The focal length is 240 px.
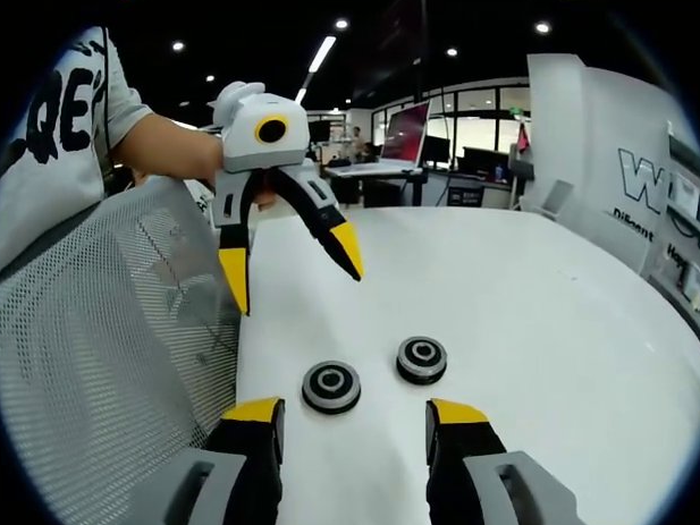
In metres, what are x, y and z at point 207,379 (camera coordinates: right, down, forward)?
(-0.137, 0.107, 0.179)

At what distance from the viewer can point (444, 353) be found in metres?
0.181

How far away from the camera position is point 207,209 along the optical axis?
32.85 inches

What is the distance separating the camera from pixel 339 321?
248 mm

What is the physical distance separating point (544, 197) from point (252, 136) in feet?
8.460

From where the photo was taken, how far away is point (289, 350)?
8.16 inches

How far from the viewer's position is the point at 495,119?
2.712 meters

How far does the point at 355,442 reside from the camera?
130 millimetres

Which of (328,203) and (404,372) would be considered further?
(328,203)

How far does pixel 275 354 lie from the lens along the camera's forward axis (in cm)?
20.3

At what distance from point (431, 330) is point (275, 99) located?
0.266 meters

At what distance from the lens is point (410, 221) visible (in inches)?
22.62

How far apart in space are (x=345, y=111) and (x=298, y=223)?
5.438 meters

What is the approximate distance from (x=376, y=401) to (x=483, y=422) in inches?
4.24

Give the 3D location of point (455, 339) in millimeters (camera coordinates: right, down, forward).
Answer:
(107, 77, 219)

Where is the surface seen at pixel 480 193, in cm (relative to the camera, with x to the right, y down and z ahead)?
(125.7, -69.7, 203.2)

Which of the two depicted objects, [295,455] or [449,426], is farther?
[295,455]

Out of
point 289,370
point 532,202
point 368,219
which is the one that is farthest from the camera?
point 532,202

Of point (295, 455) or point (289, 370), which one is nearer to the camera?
point (295, 455)

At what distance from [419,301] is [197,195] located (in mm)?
965

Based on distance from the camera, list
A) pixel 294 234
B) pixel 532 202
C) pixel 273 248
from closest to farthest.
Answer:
pixel 273 248 < pixel 294 234 < pixel 532 202

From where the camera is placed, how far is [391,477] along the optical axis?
10.4cm

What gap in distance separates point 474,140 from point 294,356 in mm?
4247
